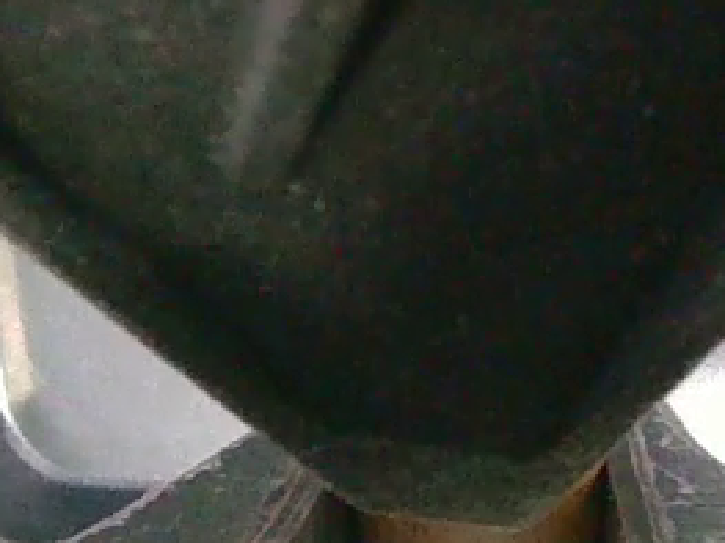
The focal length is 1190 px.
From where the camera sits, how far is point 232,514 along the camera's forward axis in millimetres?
92

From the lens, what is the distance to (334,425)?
69mm

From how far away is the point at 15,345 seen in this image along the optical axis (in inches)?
13.58

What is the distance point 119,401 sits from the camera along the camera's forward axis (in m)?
0.33

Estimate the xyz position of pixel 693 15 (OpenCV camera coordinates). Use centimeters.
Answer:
(1.3, -1.0, 4.5)

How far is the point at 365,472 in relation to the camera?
0.07 metres

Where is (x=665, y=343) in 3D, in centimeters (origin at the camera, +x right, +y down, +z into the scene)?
(1.5, 0.4, 5.8)

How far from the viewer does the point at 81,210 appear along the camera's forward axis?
2.24 inches

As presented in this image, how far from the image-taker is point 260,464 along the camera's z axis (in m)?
0.10

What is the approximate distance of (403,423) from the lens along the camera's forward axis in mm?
68

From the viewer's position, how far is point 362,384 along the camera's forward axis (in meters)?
0.07

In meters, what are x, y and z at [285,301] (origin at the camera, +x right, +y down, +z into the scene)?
(-0.004, 0.001, 0.061)
